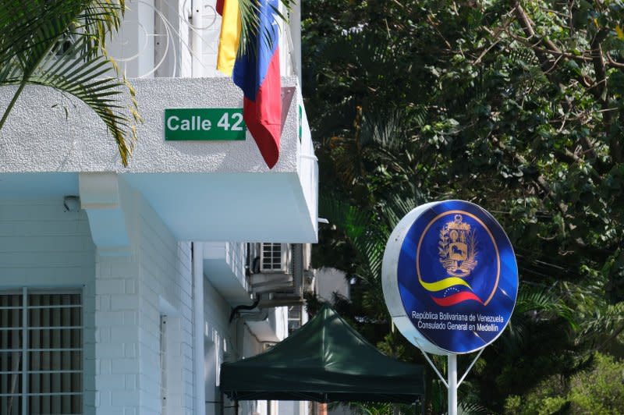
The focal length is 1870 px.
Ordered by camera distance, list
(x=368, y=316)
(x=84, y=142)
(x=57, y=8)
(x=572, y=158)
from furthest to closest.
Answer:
(x=368, y=316), (x=572, y=158), (x=84, y=142), (x=57, y=8)

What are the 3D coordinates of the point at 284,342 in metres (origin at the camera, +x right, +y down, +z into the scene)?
(-0.30, 1.49, 20.61)

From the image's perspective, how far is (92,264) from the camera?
15.5 m

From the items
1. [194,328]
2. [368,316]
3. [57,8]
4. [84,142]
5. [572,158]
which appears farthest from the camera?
[368,316]

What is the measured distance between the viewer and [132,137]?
44.4ft

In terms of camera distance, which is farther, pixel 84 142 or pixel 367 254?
pixel 367 254

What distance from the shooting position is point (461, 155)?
2517 centimetres

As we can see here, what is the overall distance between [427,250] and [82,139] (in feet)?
9.50

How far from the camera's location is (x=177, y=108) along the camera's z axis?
13646mm

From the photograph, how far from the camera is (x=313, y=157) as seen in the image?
53.8 feet

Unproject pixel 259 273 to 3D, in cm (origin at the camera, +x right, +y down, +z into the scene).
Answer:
(-81, 101, 2878)

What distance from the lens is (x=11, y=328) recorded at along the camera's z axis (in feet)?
51.6

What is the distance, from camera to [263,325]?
109 feet

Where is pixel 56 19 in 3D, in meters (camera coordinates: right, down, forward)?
(-1.53, -1.13, 11.21)

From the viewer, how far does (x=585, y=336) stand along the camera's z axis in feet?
105

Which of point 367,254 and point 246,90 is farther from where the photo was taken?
point 367,254

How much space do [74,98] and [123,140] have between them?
132 centimetres

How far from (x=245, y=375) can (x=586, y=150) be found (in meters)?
5.72

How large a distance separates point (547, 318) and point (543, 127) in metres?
7.36

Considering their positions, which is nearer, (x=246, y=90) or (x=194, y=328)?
(x=246, y=90)

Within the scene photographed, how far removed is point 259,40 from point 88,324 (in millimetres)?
3967

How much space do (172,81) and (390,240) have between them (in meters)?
2.39

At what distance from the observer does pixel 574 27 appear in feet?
73.9
